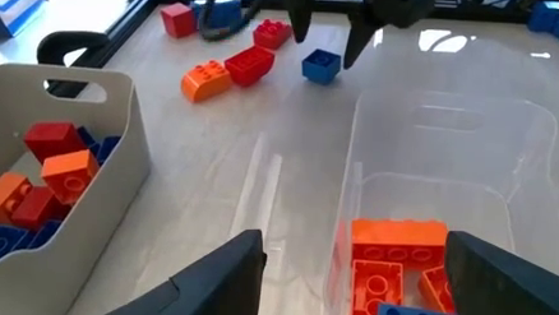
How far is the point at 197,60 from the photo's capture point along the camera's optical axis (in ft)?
1.678

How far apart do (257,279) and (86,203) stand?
0.730 feet

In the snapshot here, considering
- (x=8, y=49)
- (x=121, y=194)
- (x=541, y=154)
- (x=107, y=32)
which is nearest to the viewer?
(x=541, y=154)

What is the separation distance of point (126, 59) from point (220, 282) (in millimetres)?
499

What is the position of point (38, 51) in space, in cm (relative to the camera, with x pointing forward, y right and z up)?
(49.0, -27.2, 11.9)

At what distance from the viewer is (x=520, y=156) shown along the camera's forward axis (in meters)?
0.307

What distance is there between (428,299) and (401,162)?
128 mm

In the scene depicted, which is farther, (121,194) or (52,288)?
(121,194)

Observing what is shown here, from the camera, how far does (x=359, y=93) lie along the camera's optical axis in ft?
1.463

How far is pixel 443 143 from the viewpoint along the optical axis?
0.324 metres

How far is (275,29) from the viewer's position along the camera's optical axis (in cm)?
51.3

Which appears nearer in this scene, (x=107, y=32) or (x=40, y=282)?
(x=40, y=282)

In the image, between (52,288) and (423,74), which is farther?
(423,74)

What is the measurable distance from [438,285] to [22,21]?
301.1cm

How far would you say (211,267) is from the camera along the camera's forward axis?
82 millimetres

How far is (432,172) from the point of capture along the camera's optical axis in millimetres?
344

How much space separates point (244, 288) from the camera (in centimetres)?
8.7

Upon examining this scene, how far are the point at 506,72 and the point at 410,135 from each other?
0.720 feet

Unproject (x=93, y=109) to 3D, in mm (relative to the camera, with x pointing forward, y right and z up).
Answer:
(367, -159, 41)

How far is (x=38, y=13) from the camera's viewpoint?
2.674m

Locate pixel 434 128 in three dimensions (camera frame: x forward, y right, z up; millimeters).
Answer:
(318, 122, 23)

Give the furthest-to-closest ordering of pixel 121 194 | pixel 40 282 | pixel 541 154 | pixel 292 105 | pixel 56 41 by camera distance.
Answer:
1. pixel 56 41
2. pixel 292 105
3. pixel 121 194
4. pixel 541 154
5. pixel 40 282

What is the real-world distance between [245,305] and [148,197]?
11.26 inches
